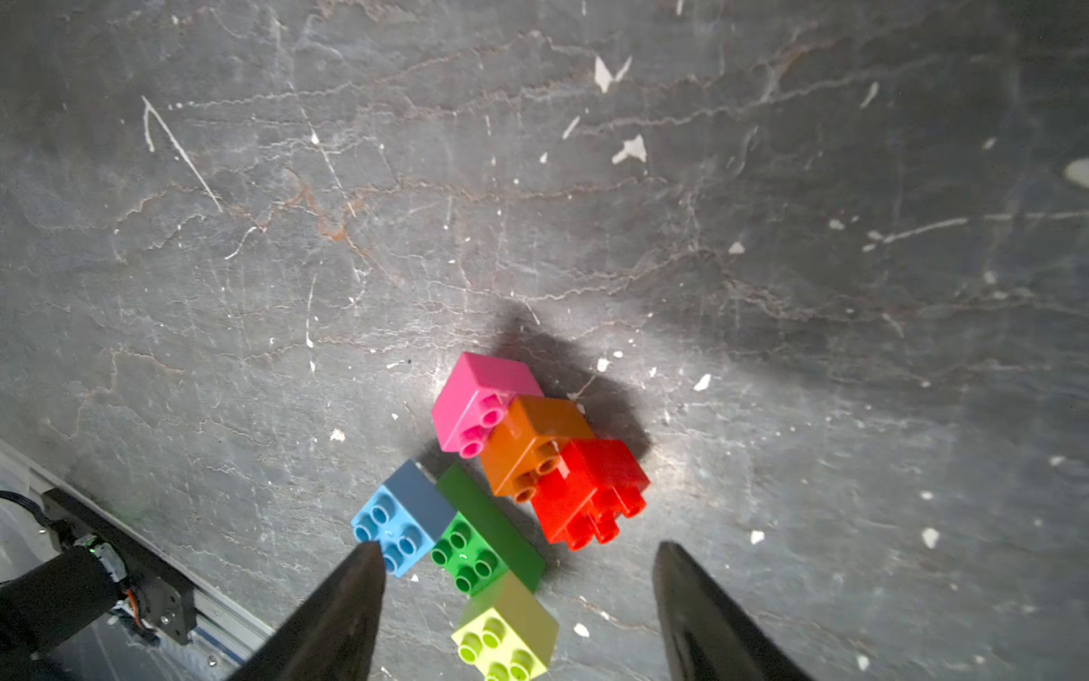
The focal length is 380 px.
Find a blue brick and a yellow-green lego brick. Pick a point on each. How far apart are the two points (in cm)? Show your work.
Blue brick: at (406, 516), depth ≈ 15.9 cm
Yellow-green lego brick: at (505, 637), depth ≈ 15.5 cm
Difference in the image plane ≈ 6.1 cm
Depth difference = 15.9 - 15.5 = 0.4 cm
Total distance = √(difference in the image plane² + depth difference²) = √(6.1² + 0.4²) = 6.1 cm
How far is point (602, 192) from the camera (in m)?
0.136
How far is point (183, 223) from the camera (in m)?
0.215
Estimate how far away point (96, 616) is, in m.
0.326
